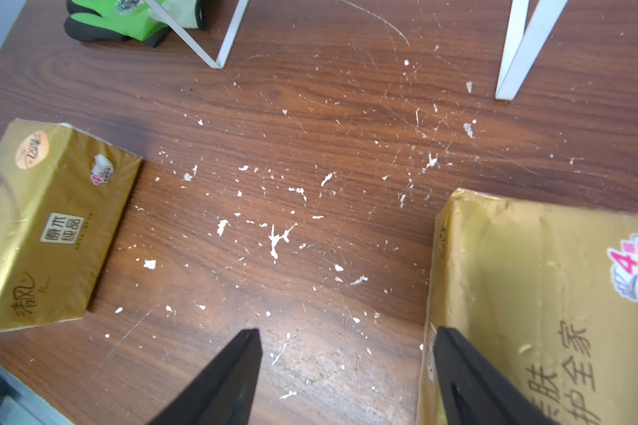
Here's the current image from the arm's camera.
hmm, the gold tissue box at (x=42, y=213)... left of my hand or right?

left

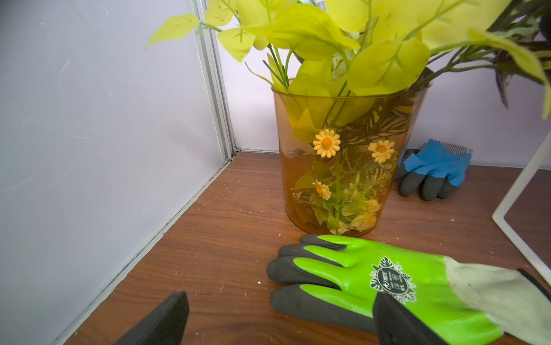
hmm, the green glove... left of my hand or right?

right

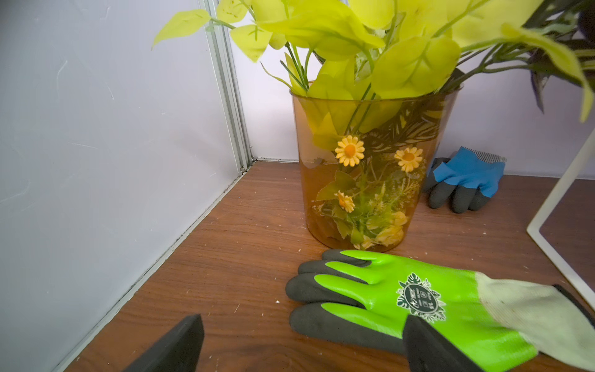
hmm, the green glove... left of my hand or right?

right

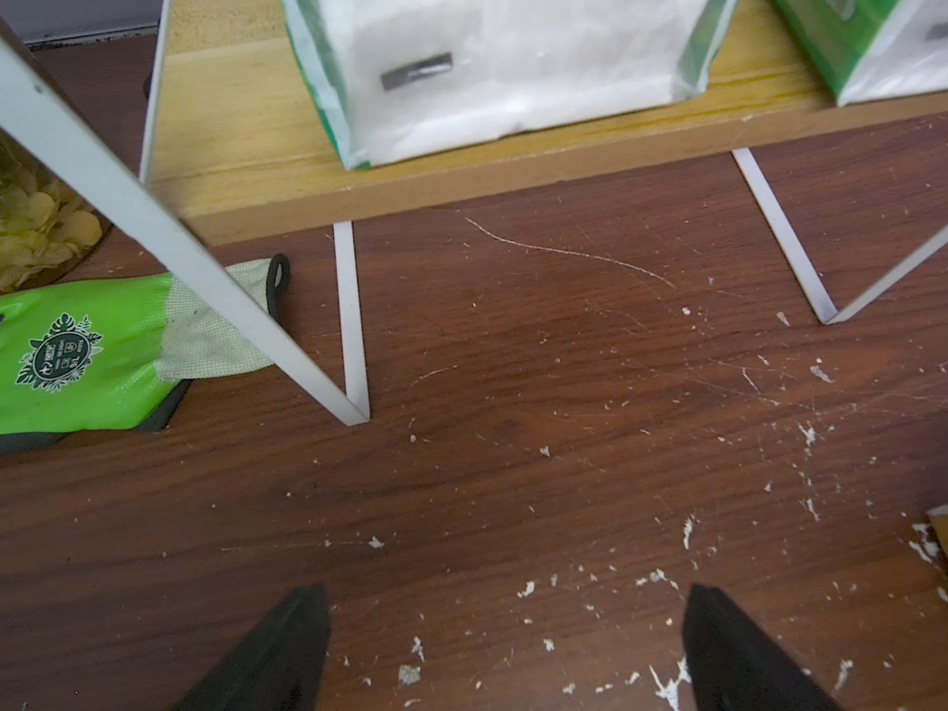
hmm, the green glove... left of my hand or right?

left

